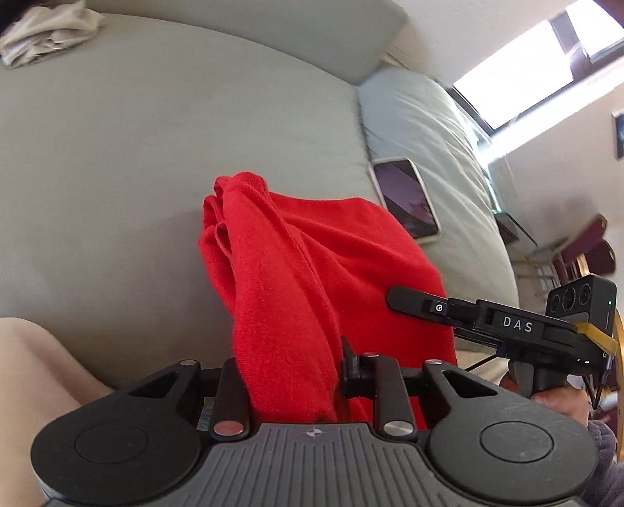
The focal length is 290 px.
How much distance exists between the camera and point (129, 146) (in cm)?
22.1

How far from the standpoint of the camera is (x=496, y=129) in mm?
1015

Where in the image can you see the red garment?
[312, 273]

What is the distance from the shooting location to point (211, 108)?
299 mm

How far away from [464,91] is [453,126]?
0.57 metres

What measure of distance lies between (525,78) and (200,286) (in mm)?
1325

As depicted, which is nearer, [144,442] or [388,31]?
[144,442]

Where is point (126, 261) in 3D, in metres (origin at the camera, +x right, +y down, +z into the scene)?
(-0.144, -0.010, 0.185)

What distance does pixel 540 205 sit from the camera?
1.37m

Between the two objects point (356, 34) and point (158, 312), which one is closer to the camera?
point (158, 312)

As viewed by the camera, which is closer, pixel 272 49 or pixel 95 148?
pixel 95 148

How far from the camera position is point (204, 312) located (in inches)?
8.29

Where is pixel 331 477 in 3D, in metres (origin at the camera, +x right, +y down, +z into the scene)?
(0.003, 0.039, 0.045)

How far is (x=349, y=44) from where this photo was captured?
48.6 cm

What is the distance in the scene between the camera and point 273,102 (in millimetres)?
369

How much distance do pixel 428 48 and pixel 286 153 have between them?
2.248 ft

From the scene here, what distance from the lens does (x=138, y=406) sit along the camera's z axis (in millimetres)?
60

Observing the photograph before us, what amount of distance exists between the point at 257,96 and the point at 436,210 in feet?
1.08
